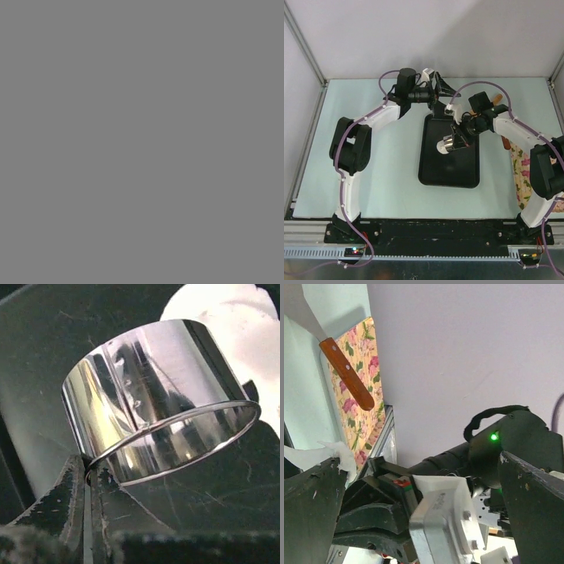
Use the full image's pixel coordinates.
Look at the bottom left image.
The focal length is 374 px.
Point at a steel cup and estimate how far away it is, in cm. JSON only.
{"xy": [158, 412], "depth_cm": 11.6}
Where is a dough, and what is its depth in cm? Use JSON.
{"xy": [262, 349], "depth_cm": 19.9}
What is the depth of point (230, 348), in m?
0.20
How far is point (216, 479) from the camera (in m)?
0.23
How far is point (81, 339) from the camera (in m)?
0.24
